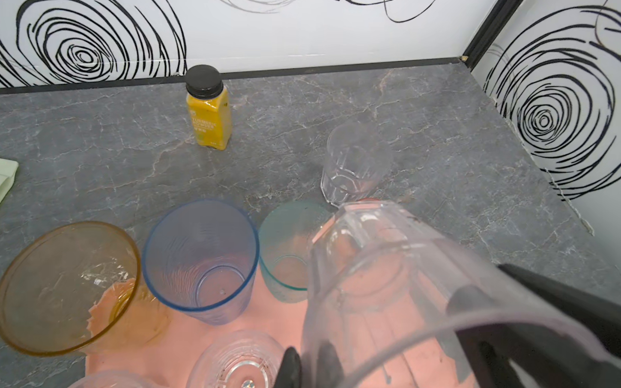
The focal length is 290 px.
Input: What's the camera's distance to point (x=460, y=72)? No need to be exact.
Output: It's roughly 619 millimetres from the lens.
Input: At what distance from the camera does point (x=297, y=328) appear? No need to be exact.
Output: The camera is 330 millimetres from point (x=297, y=328).
Input: Of point (x=413, y=160) and point (x=56, y=377), is the latter farther from the camera? Return a boolean.
Output: false
